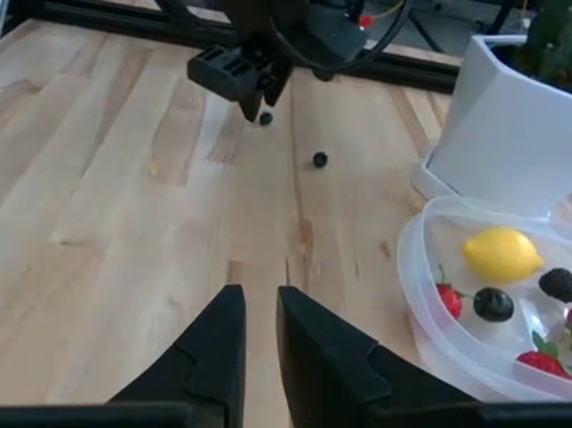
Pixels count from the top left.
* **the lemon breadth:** 0.047 metres
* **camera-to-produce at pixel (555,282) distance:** 0.357 metres
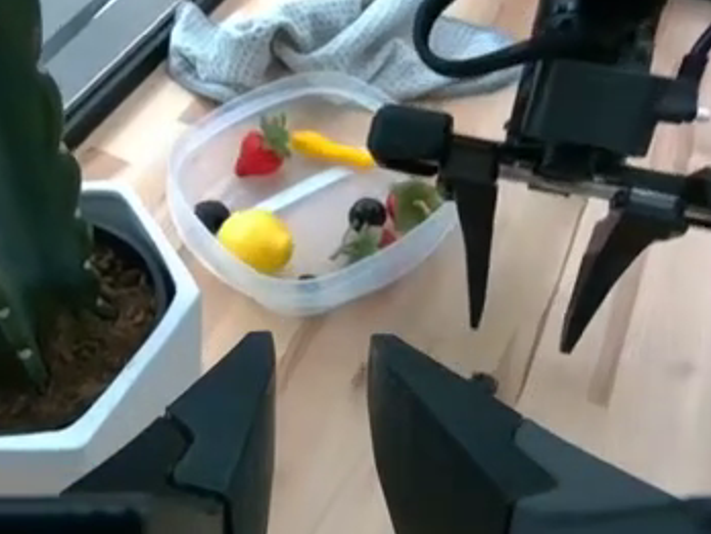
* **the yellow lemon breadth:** 0.048 metres
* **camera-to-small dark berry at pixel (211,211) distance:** 0.457 metres
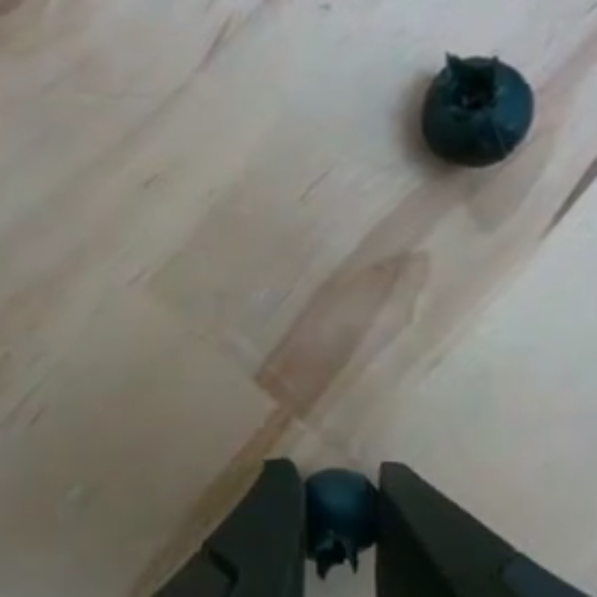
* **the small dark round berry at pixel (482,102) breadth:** 0.018 metres
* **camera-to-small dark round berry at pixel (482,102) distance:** 0.109 metres
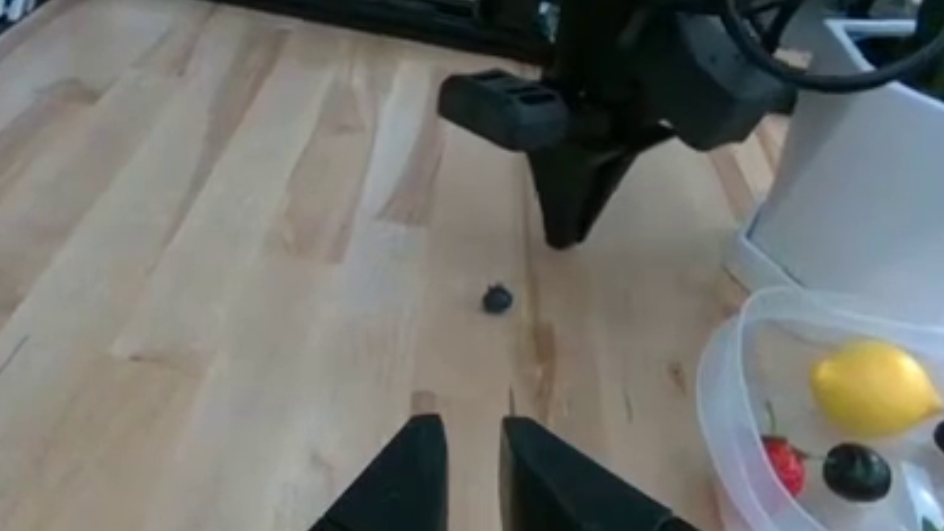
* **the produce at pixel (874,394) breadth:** 0.045 metres
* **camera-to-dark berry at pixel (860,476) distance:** 0.320 metres
